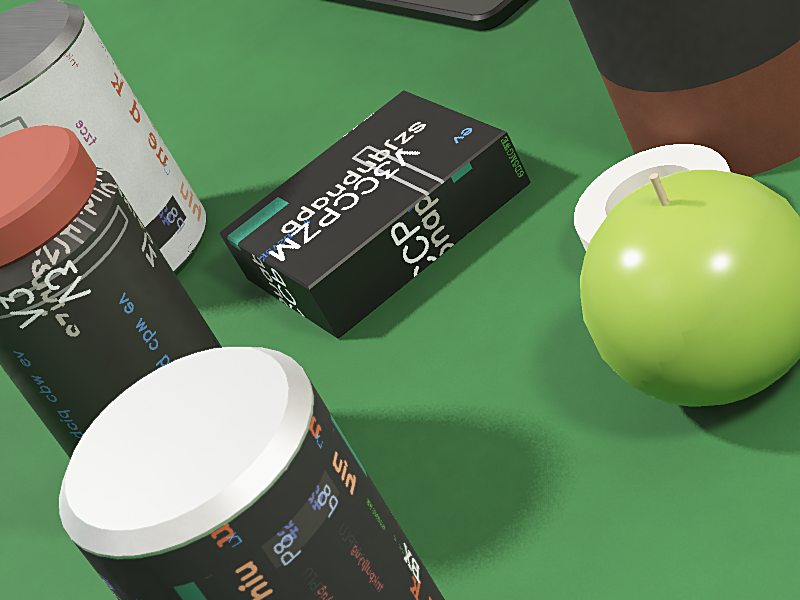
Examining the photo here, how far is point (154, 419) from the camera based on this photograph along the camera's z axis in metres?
0.409

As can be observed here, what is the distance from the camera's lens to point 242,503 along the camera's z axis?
0.376 metres

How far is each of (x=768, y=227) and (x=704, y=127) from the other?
4.39 inches

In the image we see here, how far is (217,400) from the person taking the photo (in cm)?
40.4

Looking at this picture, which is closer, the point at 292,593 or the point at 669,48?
the point at 292,593

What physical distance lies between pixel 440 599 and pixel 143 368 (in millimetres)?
141

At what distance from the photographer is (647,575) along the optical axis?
475 mm

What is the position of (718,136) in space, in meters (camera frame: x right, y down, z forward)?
(0.108, -0.055, 0.585)

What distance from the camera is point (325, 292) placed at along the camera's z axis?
24.10 inches

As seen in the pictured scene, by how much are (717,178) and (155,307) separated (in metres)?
0.175

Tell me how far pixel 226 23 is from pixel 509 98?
22.6 cm

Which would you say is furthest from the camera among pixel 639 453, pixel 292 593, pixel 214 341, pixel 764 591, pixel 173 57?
pixel 173 57

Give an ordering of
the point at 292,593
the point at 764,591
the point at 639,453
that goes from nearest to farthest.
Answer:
the point at 292,593 < the point at 764,591 < the point at 639,453

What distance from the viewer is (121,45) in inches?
35.82

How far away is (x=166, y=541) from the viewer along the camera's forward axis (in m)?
0.377

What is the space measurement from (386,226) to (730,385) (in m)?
0.172

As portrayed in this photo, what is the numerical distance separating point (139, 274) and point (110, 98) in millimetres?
159

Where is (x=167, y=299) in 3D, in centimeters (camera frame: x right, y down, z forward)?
(-7.2, 0.0, 54.0)

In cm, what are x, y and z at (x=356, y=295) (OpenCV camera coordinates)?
(-1.6, -0.2, 62.0)

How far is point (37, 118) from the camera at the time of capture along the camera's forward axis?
648 mm

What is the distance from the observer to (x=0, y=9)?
3.373 ft

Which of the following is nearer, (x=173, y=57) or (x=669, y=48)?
(x=669, y=48)

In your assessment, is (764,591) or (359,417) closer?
(764,591)
